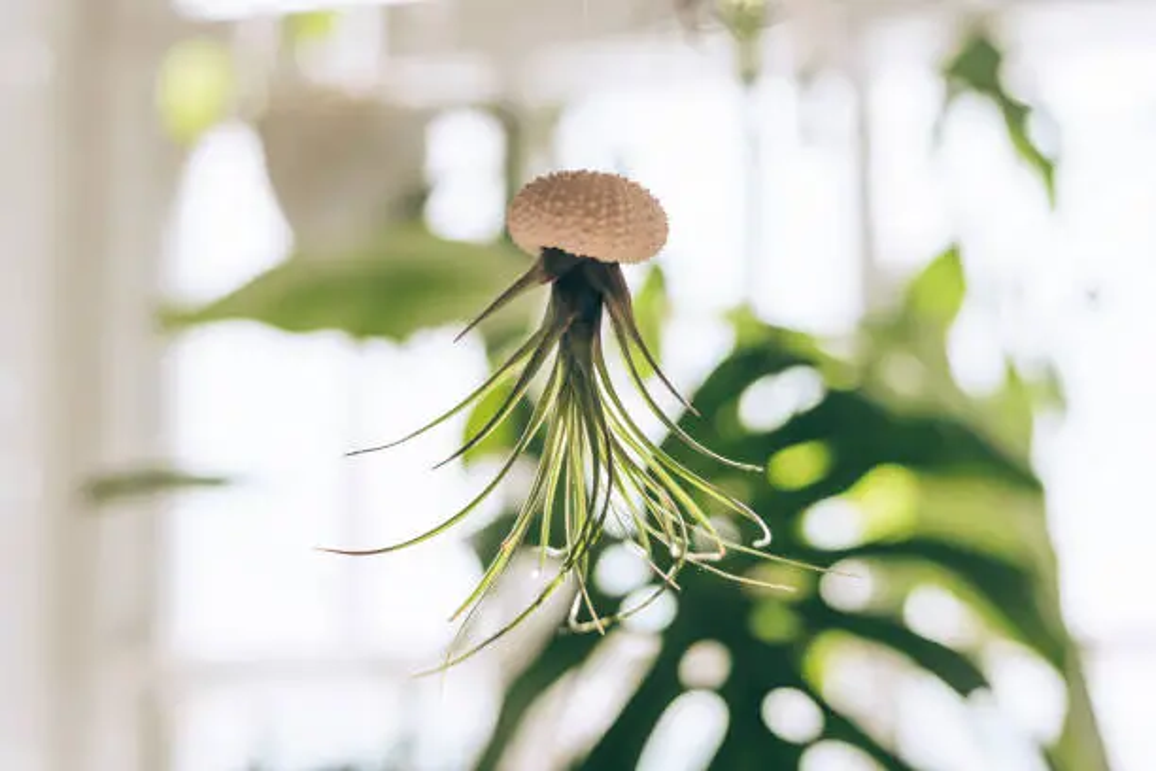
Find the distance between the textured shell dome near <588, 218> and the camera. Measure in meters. Approximately 0.669 m.
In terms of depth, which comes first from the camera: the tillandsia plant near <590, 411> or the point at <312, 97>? The tillandsia plant near <590, 411> is in front.
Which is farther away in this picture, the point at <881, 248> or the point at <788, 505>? The point at <881, 248> is deeper.
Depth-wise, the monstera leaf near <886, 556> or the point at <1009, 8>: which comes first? Closer: the monstera leaf near <886, 556>
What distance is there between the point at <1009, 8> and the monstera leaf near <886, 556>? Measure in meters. 0.646 m or so.
